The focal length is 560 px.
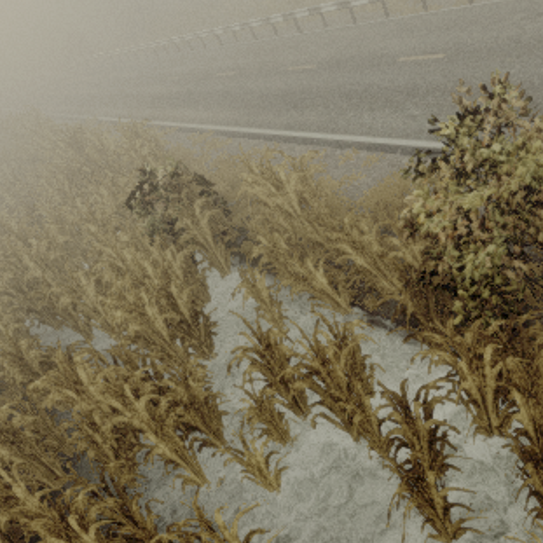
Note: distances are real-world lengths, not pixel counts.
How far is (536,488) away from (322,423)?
10.8ft

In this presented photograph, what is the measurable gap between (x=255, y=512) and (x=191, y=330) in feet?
12.0

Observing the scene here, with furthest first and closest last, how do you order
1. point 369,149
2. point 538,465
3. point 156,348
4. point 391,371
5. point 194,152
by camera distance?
point 194,152 > point 369,149 > point 156,348 > point 391,371 > point 538,465

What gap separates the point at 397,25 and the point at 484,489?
17.6 m

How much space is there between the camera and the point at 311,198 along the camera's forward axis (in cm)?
1044

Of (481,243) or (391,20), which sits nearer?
(481,243)

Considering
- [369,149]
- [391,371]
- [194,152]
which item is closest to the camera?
[391,371]

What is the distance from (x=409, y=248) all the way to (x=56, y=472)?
6.18 m

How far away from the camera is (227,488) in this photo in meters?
7.05

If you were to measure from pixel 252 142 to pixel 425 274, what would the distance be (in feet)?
38.0

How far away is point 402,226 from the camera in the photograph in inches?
255

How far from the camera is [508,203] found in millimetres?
6154

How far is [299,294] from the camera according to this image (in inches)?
394

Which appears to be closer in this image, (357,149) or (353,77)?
(357,149)

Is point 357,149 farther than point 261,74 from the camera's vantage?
No

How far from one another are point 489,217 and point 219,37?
3033 cm

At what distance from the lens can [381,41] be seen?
61.5 feet

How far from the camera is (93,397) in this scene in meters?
8.08

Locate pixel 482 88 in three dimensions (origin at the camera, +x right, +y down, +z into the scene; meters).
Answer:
(2.18, -1.81, 5.87)

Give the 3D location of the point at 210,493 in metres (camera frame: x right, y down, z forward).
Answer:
(-0.79, 2.94, 7.11)

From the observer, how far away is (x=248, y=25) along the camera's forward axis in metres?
29.6

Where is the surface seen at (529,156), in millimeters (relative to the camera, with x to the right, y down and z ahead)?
(2536, -1090, 5444)
